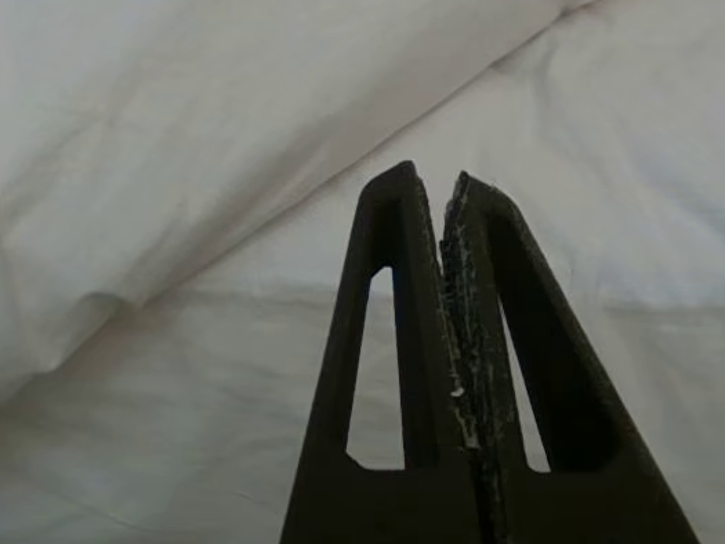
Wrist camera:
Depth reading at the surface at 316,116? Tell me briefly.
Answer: I'd estimate 34 cm.
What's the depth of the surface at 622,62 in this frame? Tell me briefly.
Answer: About 42 cm from the camera.
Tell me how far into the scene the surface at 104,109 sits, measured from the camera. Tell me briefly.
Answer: That's 32 cm.
